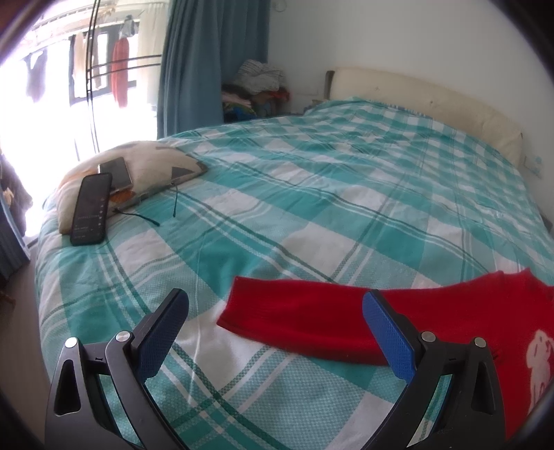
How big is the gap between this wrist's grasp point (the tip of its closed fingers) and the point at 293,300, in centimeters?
8.5

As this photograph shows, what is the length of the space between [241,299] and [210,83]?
1.80 metres

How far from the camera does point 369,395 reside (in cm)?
12.2

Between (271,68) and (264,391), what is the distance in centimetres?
239.1

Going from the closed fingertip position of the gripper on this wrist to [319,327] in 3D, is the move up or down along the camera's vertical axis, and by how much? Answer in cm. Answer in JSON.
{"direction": "down", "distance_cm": 5.6}

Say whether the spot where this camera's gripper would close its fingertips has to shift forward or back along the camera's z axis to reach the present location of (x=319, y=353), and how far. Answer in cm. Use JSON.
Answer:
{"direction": "forward", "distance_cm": 2.9}

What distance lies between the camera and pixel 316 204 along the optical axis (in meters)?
0.35

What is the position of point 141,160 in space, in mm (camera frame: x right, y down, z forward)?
(-326, -171, 431)

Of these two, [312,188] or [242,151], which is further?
[242,151]

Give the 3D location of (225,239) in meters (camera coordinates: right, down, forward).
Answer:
(-0.066, 0.013, 0.284)

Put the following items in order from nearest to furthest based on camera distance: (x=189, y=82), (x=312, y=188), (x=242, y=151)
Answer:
(x=312, y=188)
(x=242, y=151)
(x=189, y=82)

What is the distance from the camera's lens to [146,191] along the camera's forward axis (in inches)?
15.25

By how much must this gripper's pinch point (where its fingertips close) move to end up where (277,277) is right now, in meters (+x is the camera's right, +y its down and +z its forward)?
(0.004, 0.018, 0.103)

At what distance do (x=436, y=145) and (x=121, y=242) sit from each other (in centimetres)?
141.6

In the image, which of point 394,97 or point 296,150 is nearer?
point 296,150

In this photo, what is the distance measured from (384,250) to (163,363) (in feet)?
0.94

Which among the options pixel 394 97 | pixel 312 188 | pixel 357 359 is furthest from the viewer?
pixel 394 97

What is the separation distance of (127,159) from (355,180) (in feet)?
1.82

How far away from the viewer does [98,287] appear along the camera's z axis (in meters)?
0.18

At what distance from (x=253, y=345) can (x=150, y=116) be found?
235.7 cm

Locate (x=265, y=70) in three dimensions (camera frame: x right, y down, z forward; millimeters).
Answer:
(-89, -1613, 1730)

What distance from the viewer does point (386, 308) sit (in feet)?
0.28

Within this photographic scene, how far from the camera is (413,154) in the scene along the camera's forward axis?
768mm

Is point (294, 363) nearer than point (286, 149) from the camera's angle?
Yes

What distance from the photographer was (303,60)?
156.8 cm

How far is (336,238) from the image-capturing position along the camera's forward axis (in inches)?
11.26

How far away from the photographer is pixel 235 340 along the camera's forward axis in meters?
0.17
